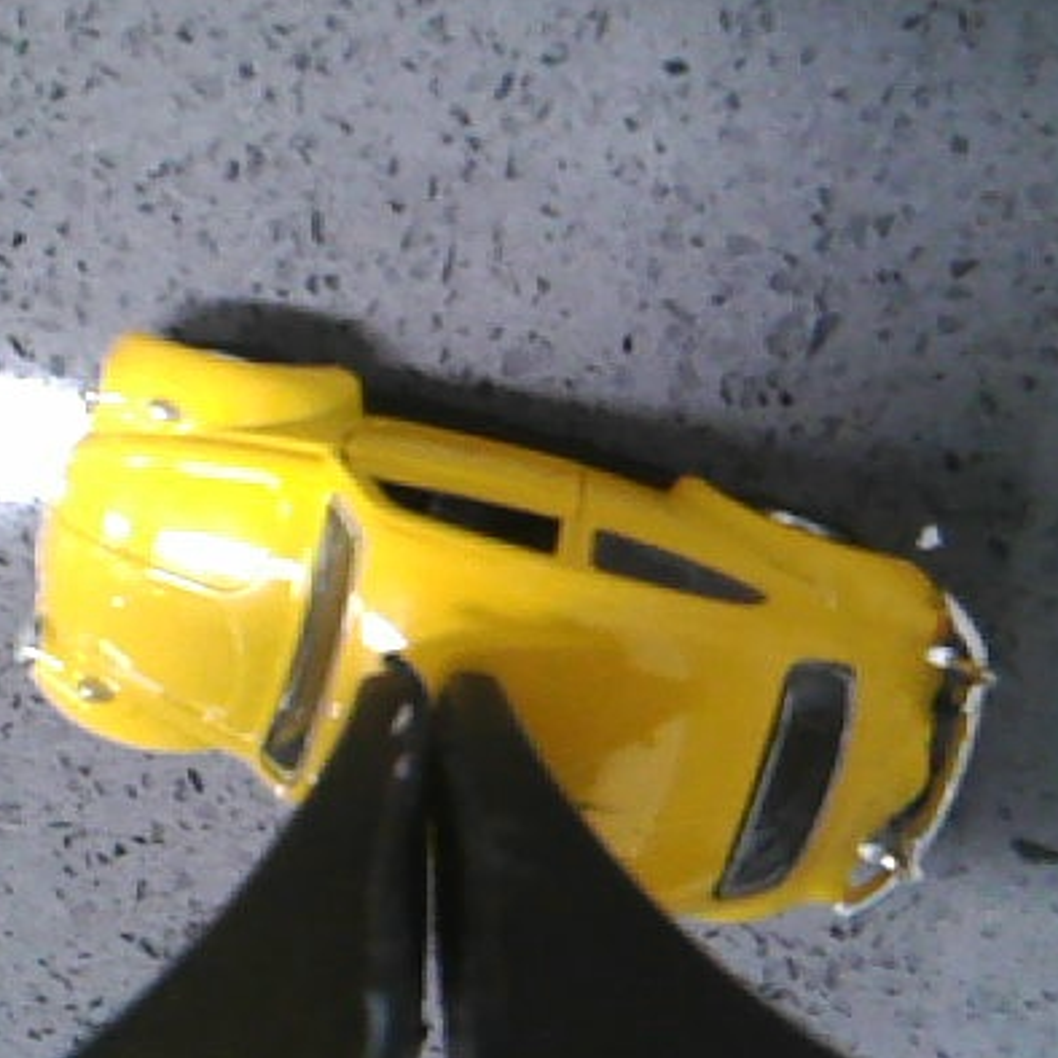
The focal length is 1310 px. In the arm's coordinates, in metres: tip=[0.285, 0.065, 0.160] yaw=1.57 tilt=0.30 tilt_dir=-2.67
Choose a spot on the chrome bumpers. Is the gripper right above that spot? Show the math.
Chrome bumpers: at (959, 766)
Going straight down, the gripper lands at: (488, 627)
Offset right in the picture ≈ 0.053 m
Offset up in the picture ≈ -0.011 m
Picture right, in the arm's axes = (cos(yaw), sin(yaw)) = (cos(1.57), sin(1.57)) = (0.001, 1.000)
Picture up, in the arm's axes = (-sin(yaw), cos(yaw)) = (-1.000, 0.001)
Move = offset right × picture right + offset up × picture up = 0.053 × (0.001, 1.000) + (-0.011) × (-1.000, 0.001) = (0.011, 0.053) m
Goal = tip + move = (0.285, 0.065) + (0.011, 0.053) = (0.296, 0.118) m
Distance to move = √(0.011² + 0.053²) = 0.054 m
Lined up (within 0.02 m)? 0.054 ≥ 0.02, so no
